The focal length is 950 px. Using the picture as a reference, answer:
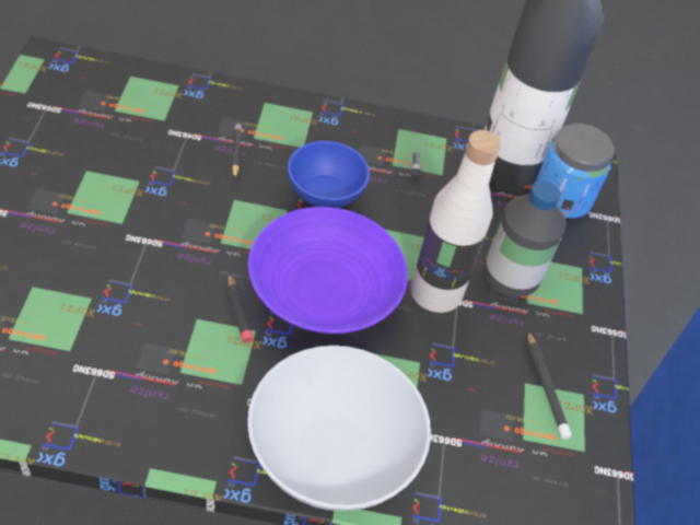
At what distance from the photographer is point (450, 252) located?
0.97 meters

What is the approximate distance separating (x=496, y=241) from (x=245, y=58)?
1462 mm

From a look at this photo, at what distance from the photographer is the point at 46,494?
5.220 feet

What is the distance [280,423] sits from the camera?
92.1cm

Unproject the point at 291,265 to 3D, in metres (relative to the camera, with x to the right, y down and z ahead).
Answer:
(-0.065, 0.003, 1.060)

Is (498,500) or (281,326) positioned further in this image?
(281,326)

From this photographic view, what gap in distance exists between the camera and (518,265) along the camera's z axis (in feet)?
3.40

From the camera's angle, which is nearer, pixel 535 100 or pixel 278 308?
pixel 278 308

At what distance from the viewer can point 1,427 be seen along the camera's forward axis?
0.90 meters

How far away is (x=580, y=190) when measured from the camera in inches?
44.23

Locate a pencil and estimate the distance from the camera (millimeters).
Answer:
[236,149], 1159 millimeters

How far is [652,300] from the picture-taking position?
2.03m

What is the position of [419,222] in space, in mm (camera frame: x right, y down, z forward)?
(83, -47, 1132)

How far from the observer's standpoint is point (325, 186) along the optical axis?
3.753ft

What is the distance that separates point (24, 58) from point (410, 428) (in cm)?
70.9

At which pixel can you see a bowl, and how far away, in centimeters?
(339, 428), 93.9 centimeters

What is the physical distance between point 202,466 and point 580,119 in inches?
68.26

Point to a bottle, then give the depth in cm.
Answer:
(525, 241), 100.7 cm

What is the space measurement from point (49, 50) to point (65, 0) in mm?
1284

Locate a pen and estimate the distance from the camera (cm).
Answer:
(549, 388), 99.2 cm

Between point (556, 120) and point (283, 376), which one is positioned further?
point (556, 120)
